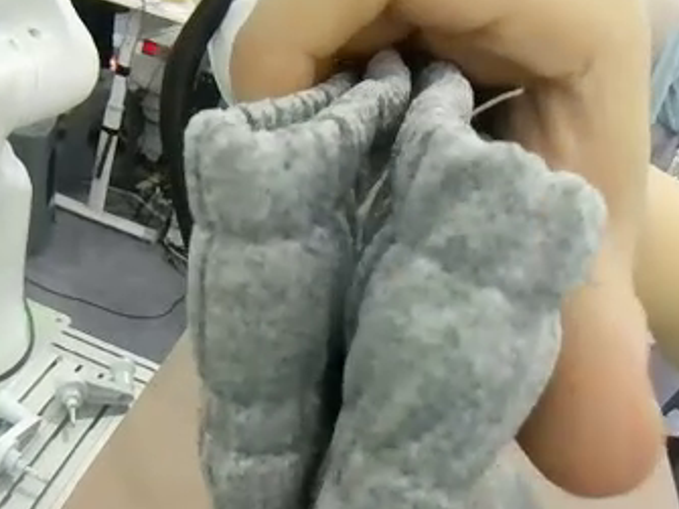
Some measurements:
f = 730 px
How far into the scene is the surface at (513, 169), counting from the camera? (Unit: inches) I'd say 2.5 in.
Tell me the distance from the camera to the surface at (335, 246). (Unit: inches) It's 3.0 in away.
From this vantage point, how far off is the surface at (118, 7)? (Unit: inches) The depth is 95.9 in.
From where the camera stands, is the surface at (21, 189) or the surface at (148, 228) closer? The surface at (21, 189) is the nearer one.
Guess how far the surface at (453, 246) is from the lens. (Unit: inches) Close to 2.6 in.
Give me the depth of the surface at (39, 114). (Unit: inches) Roughly 27.6 in.
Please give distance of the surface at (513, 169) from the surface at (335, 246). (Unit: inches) Straight line: 0.8 in.
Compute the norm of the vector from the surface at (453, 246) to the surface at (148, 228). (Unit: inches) They're about 109.4 in apart.
